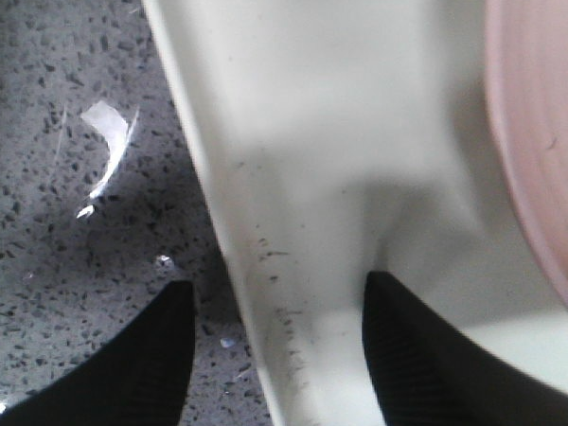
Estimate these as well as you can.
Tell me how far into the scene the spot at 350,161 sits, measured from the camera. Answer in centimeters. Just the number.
12.0

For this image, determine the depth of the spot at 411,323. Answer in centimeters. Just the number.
9.3

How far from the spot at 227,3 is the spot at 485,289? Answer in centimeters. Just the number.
9.9

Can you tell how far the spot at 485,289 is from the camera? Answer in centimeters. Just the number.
12.9

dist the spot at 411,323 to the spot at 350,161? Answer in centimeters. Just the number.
4.4

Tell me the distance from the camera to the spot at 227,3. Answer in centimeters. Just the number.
11.0

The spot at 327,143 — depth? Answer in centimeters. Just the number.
11.9

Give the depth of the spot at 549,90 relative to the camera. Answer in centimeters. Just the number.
10.4

